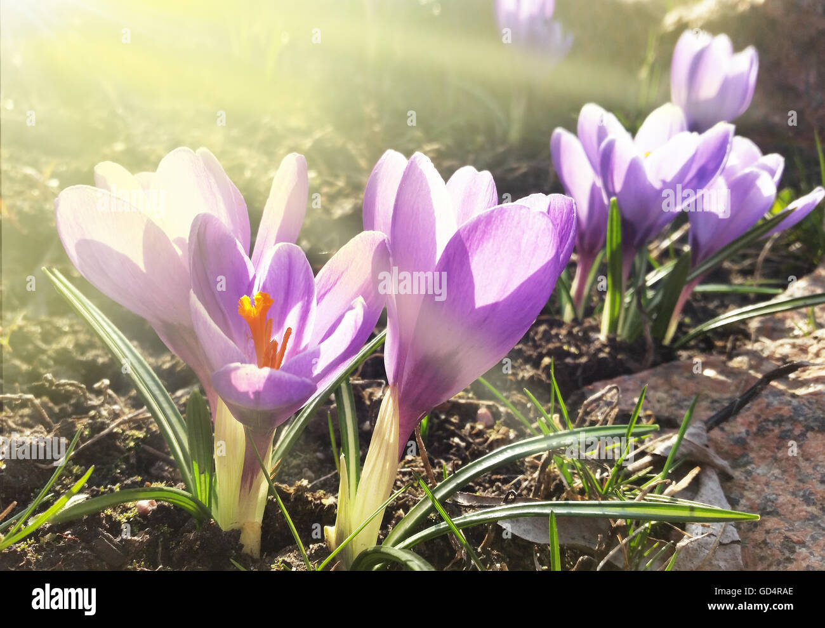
the crocus bud at (711,79) width across - 33mm
depth reading for the crocus bud at (711,79) - 376mm
true width of the orange stigma at (263,330) - 8mm
